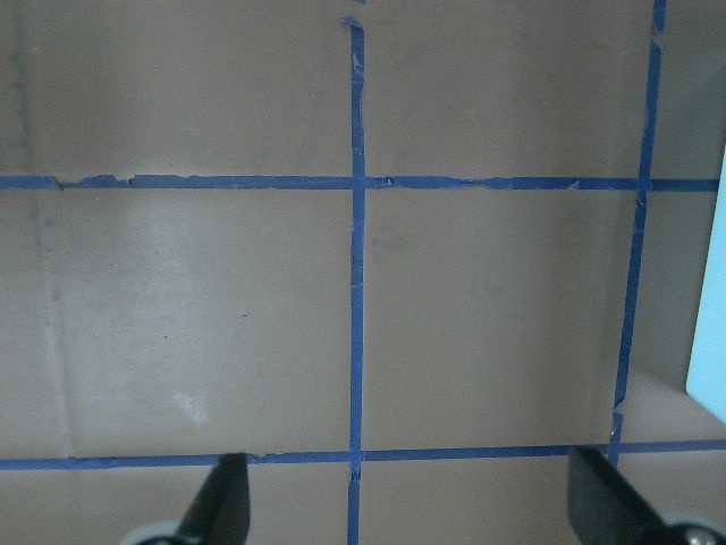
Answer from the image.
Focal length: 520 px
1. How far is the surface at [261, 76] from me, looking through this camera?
0.402 m
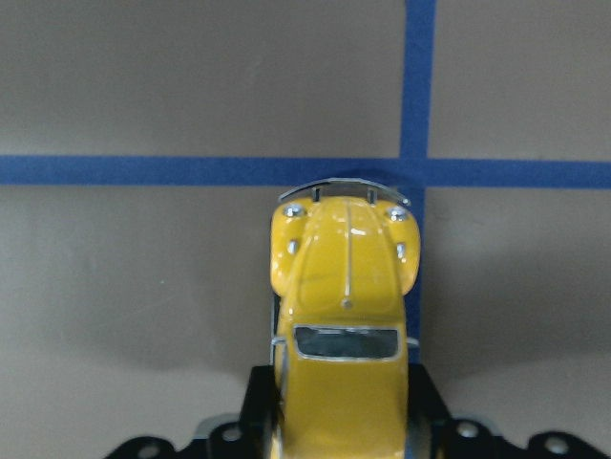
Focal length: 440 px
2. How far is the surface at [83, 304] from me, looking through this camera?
0.161 m
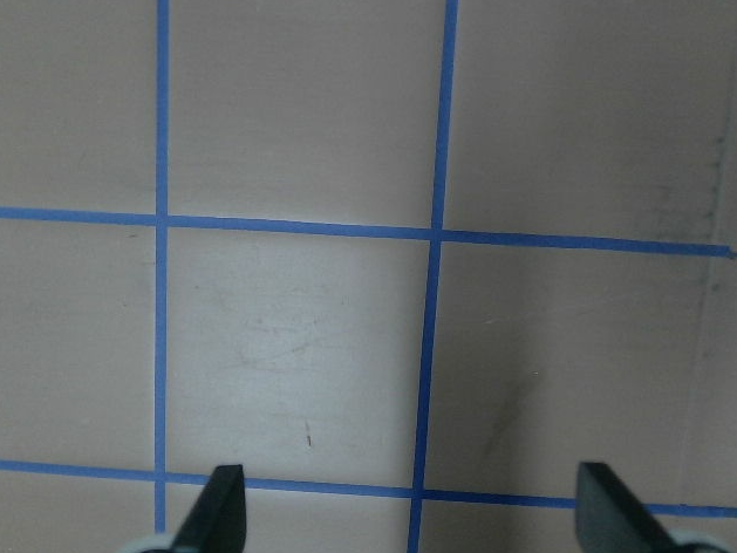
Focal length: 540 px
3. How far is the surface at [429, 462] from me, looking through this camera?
0.500 m
